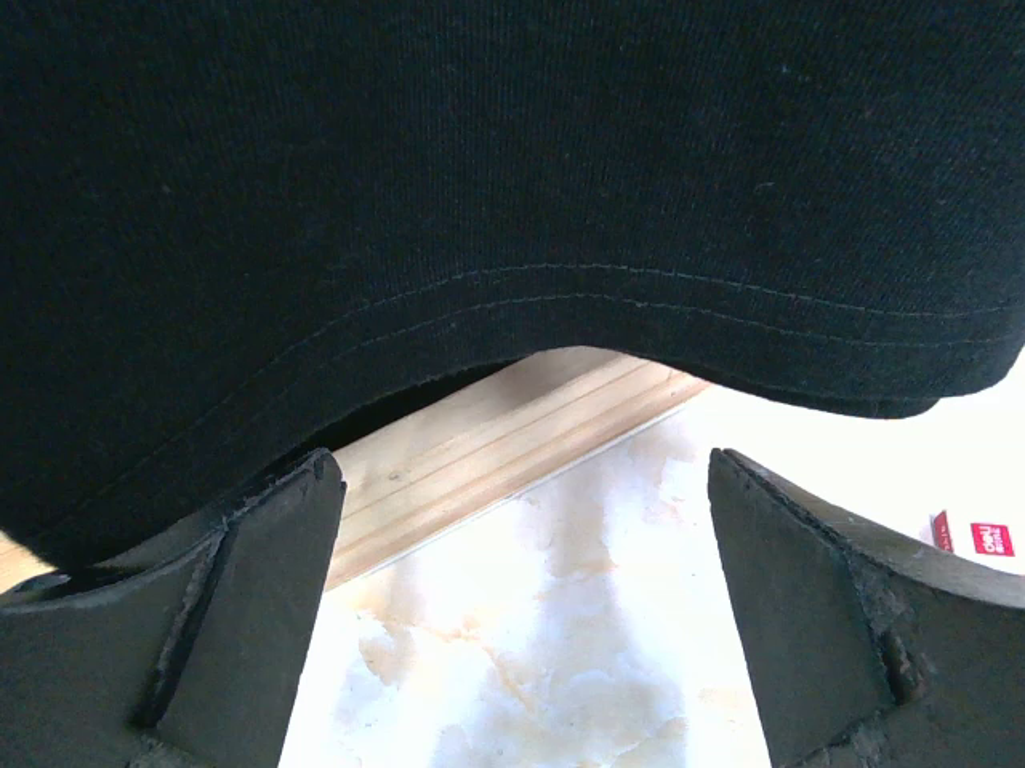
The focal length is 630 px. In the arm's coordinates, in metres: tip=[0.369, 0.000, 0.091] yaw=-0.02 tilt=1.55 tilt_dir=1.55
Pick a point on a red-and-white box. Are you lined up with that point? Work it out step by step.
Red-and-white box: at (987, 543)
Where the gripper would land if lowered vertically: (555, 587)
Error right in the image: about 0.134 m
Error up in the image: about 0.004 m
Image right, in the arm's axes = (cos(yaw), sin(yaw)) = (cos(-0.02), sin(-0.02)) = (1.000, -0.020)
Image up, in the arm's axes = (-sin(yaw), cos(yaw)) = (0.020, 1.000)
Move = error right * image right + error up * image up = 0.134 * (1.000, -0.020) + 0.004 * (0.020, 1.000) = (0.134, 0.001) m
New position = tip + move = (0.369, 0.000) + (0.134, 0.001) = (0.503, 0.001) m
Distance to move = sqrt(0.134^2 + 0.001^2) = 0.134 m
Lined up (within 0.02 m)? 0.134 >= 0.02, so no
